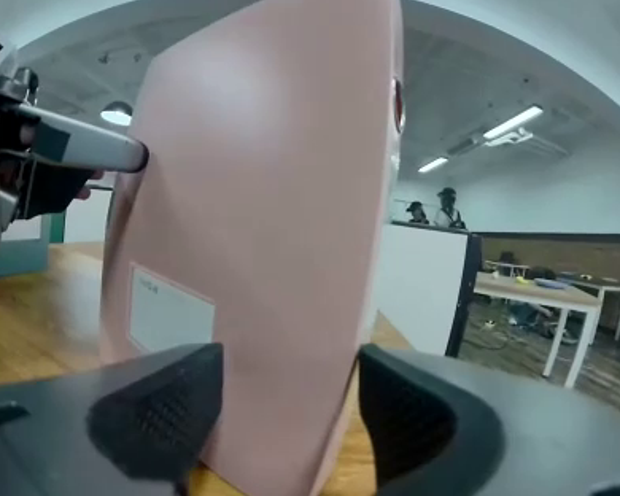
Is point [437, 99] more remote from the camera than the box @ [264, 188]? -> yes
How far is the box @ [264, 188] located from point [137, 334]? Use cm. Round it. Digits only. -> 12
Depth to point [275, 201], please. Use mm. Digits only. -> 94
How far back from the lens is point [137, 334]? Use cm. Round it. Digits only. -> 12
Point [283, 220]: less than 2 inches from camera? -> no
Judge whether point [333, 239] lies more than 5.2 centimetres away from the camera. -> yes
